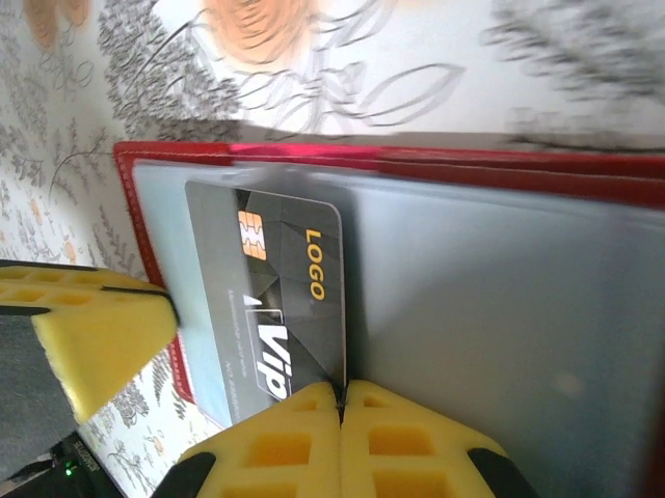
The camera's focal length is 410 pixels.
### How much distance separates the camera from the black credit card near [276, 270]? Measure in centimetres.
9.3cm

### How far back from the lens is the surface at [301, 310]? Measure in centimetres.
9.1cm

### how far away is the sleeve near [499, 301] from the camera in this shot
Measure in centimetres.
6.4cm

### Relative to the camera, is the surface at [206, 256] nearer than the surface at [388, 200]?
no

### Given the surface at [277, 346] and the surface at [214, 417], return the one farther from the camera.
the surface at [214, 417]

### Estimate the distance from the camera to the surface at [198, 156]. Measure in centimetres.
11.5cm

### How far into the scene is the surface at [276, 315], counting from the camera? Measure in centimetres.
9.8cm

